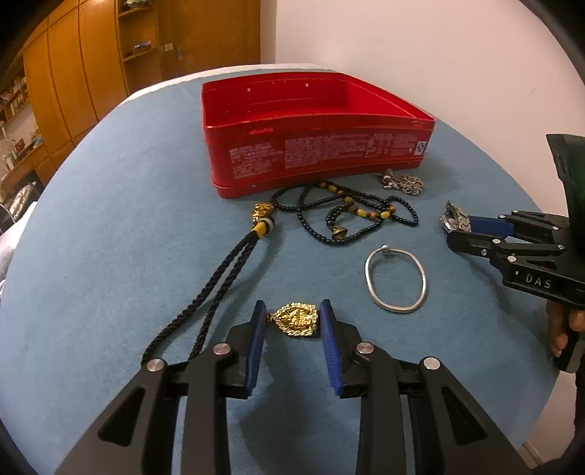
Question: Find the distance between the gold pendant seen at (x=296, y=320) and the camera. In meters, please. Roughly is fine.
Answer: 0.12

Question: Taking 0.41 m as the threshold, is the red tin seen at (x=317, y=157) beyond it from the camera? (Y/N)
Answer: N.

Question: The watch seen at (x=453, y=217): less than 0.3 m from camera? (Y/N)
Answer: Y.

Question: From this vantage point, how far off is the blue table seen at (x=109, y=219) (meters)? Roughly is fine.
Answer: 0.17

